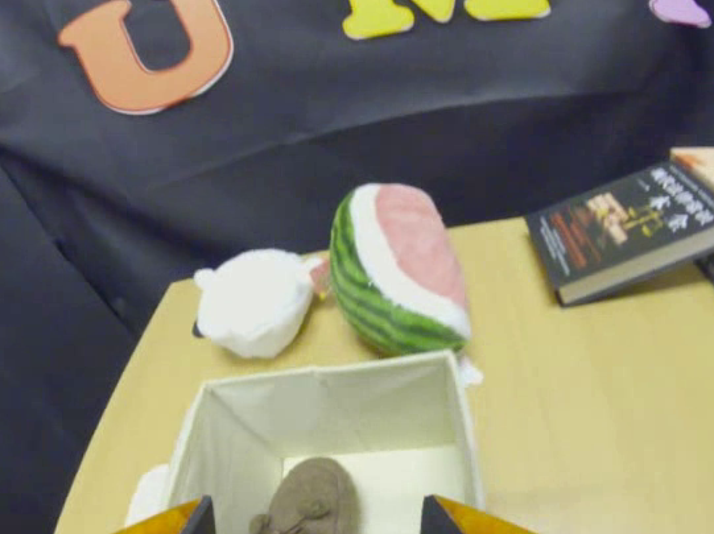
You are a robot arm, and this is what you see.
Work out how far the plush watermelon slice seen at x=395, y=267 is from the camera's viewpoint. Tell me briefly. About 0.41 m.
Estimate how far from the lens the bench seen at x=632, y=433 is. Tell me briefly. About 0.31 m.
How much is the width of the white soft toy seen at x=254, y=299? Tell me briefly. 0.13 m or so.
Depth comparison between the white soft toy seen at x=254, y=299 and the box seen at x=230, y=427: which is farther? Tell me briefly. The white soft toy sits farther back.
